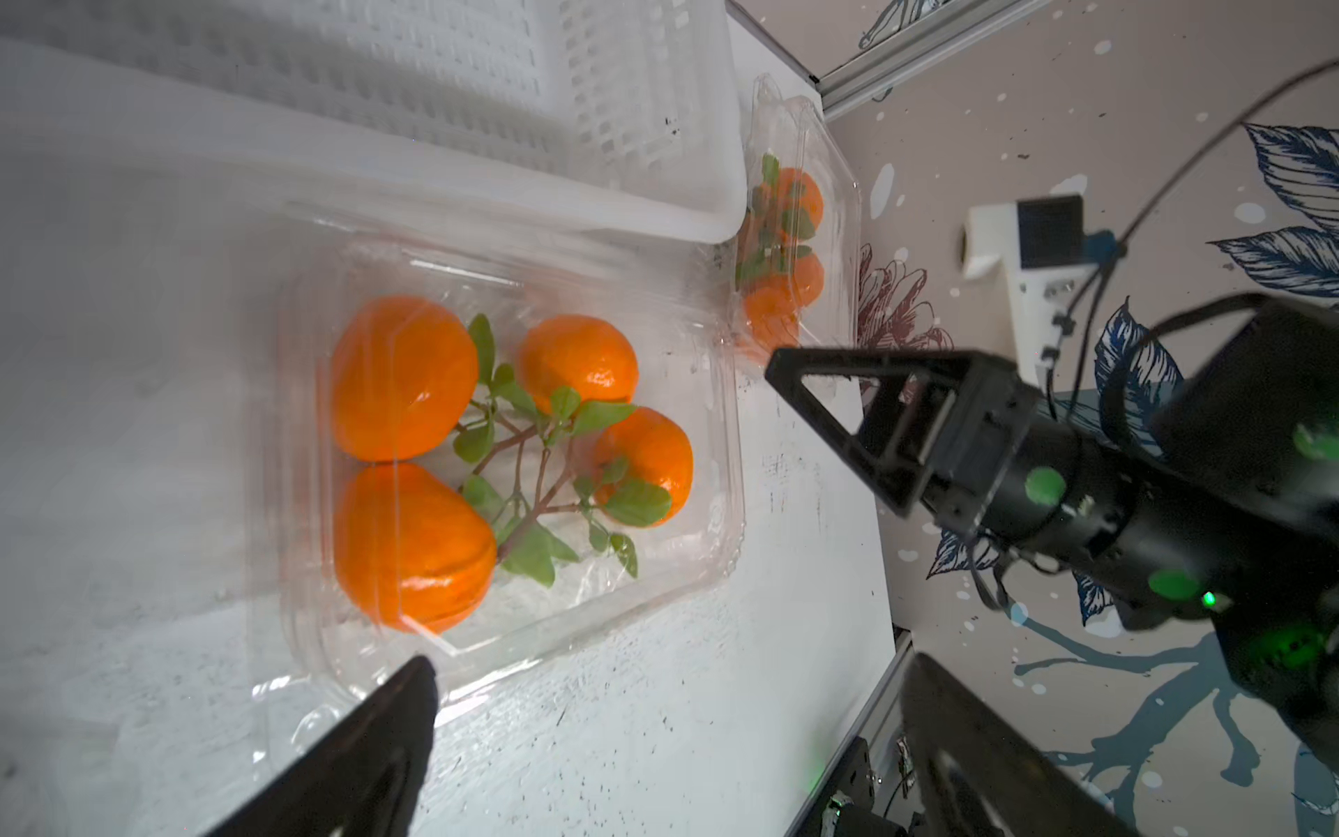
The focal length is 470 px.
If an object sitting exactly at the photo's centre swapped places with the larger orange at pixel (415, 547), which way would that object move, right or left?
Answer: left
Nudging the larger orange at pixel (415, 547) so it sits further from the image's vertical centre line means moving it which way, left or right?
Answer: left
